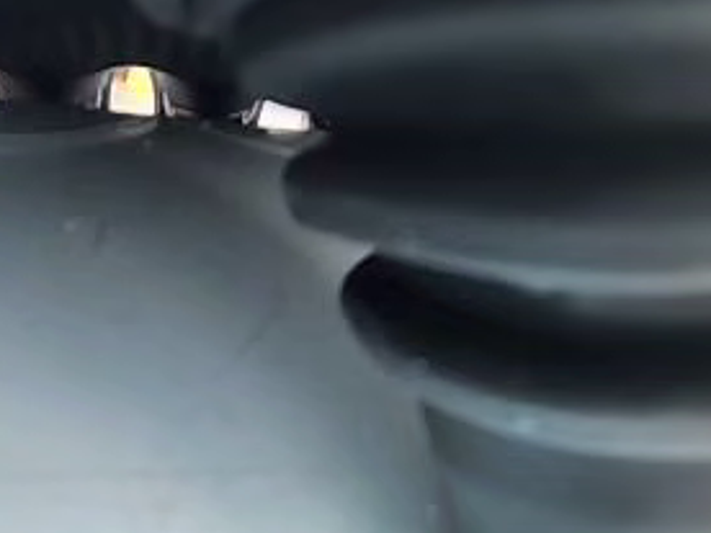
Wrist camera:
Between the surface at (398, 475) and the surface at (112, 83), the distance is 0.054 m.
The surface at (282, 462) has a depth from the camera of 0.071 m.
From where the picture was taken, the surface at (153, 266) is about 0.074 m away.
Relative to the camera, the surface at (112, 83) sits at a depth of 0.089 m.
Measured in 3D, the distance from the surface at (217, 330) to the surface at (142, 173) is 0.019 m.
